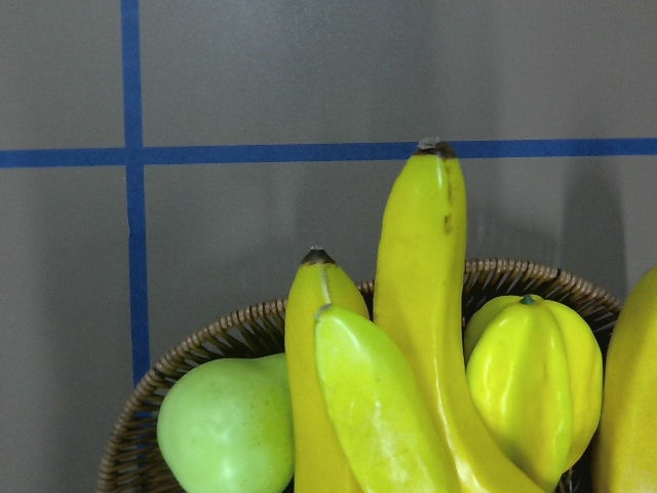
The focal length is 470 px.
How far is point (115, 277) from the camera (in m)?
0.276
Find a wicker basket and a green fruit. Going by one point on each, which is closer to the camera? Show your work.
Wicker basket: pixel (249, 333), depth ≈ 24.8 cm
Green fruit: pixel (224, 420), depth ≈ 20.5 cm
Depths: 20.5 < 24.8
Answer: green fruit
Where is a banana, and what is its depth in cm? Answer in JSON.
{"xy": [320, 282], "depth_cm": 20.6}
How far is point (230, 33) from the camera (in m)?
0.271
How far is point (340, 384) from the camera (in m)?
0.168
